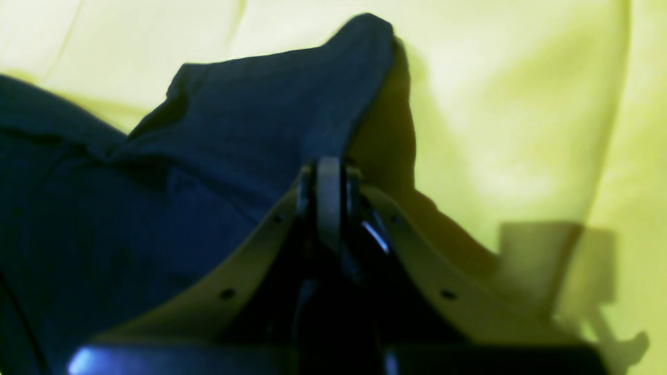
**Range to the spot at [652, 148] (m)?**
about 0.132 meters

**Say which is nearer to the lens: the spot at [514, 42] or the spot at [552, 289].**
the spot at [552, 289]

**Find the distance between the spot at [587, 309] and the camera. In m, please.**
about 0.130 meters

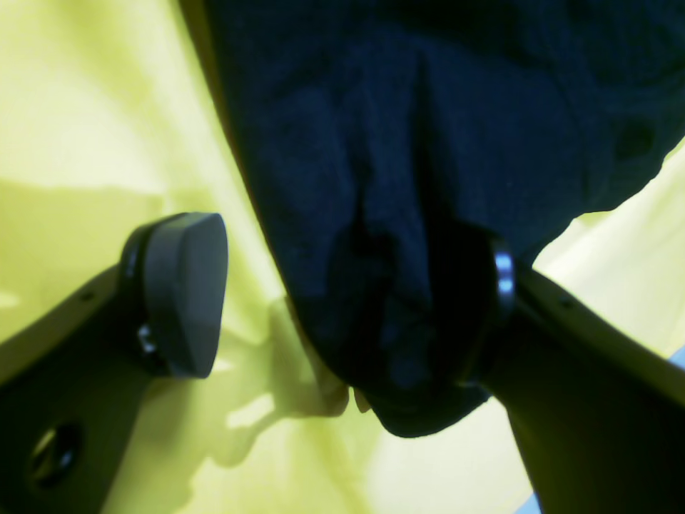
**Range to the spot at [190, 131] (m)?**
about 0.110 meters

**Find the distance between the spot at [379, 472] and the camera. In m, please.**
about 0.222 meters

